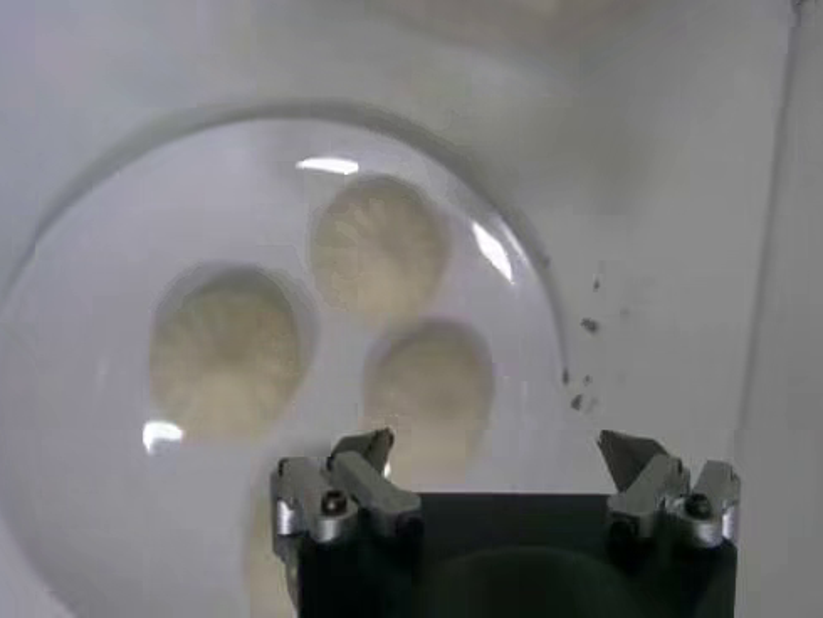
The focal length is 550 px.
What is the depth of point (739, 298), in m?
0.413
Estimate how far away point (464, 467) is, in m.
0.356
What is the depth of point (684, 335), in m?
0.401
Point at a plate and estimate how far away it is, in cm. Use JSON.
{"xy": [113, 219], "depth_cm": 28.4}
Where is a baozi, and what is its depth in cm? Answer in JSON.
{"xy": [378, 247], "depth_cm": 33.5}
